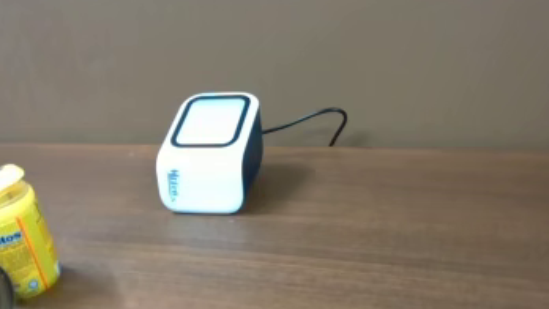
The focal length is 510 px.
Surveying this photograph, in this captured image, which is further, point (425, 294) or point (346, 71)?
point (346, 71)

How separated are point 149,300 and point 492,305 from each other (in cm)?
25.9

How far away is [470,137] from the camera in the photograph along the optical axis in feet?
1.974

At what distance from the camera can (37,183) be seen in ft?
2.074

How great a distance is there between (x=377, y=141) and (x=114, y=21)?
0.365 m

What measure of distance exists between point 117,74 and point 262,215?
325mm

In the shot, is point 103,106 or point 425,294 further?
point 103,106

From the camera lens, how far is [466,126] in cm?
59.8

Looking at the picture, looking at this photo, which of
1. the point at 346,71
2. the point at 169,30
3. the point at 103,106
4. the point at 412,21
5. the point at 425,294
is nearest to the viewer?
the point at 425,294

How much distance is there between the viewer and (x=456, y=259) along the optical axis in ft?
1.326

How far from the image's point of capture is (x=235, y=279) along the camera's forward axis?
41.1cm

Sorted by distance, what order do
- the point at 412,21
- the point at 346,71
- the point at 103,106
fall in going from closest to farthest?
1. the point at 412,21
2. the point at 346,71
3. the point at 103,106

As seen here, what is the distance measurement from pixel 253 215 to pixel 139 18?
31.1 centimetres

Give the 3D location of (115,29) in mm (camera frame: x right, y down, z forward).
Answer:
(-201, -158, 672)

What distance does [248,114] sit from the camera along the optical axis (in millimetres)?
539

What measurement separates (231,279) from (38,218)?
162mm

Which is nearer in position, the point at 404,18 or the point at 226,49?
the point at 404,18

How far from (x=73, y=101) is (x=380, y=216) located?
0.485 metres

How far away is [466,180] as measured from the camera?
52.4 centimetres

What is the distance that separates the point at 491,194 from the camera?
491 millimetres

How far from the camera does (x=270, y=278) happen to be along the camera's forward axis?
408 millimetres

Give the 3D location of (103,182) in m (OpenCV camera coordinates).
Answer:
(-0.204, 0.034, 0.616)

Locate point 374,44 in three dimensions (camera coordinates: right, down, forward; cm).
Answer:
(11.4, -12.3, 58.9)
